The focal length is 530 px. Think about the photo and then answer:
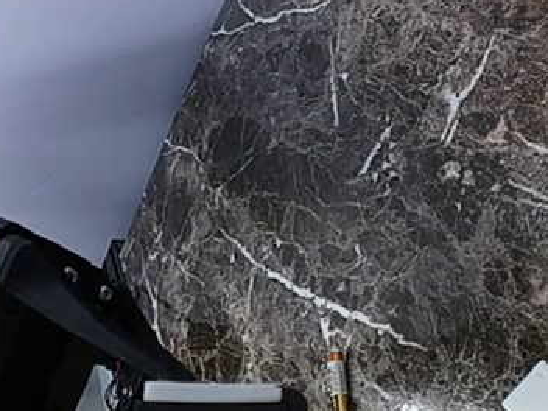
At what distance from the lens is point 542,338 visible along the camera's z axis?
0.217 meters

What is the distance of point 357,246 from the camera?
341 mm

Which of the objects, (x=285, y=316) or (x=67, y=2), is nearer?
(x=285, y=316)

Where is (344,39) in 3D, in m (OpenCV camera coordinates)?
(0.059, -0.132, 0.413)

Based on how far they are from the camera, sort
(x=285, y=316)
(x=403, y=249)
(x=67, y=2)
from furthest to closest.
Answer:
(x=67, y=2), (x=285, y=316), (x=403, y=249)

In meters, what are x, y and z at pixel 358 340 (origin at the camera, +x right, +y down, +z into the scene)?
(0.052, 0.082, 0.318)

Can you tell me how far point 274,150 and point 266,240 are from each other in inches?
3.19

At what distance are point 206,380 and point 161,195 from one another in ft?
0.979

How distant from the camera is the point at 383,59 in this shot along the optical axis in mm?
366

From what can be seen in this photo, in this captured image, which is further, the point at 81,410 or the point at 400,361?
the point at 81,410

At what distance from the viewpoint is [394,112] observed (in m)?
0.343

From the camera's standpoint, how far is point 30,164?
0.702 metres

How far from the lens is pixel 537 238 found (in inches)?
9.18

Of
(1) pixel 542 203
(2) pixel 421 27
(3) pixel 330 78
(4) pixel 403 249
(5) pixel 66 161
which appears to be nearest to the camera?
(1) pixel 542 203

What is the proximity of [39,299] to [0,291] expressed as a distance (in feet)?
0.074

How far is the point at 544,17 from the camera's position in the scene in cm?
25.3

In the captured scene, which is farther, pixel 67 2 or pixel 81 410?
pixel 81 410

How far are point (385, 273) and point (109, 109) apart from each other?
53.1 cm

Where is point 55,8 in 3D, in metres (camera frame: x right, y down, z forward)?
(-0.288, -0.262, 0.633)

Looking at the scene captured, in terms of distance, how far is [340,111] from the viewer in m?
0.394

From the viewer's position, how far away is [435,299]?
27.7 centimetres

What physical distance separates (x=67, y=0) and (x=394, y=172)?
527mm

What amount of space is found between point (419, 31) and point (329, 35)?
4.49 inches
